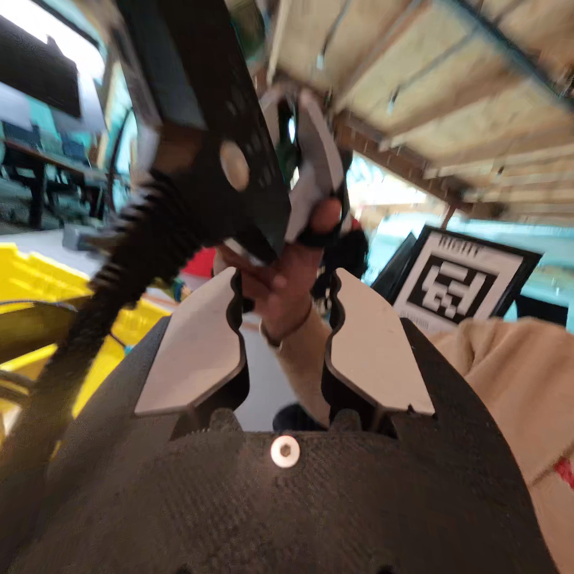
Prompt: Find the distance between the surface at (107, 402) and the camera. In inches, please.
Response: about 2.4in

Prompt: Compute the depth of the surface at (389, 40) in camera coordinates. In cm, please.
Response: about 264.5cm

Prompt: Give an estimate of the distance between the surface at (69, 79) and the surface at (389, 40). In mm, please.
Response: about 3654mm

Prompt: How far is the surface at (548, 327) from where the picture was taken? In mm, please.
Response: about 313mm

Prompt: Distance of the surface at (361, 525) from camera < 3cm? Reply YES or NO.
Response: NO

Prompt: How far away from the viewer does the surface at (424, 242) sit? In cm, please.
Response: about 65.5cm

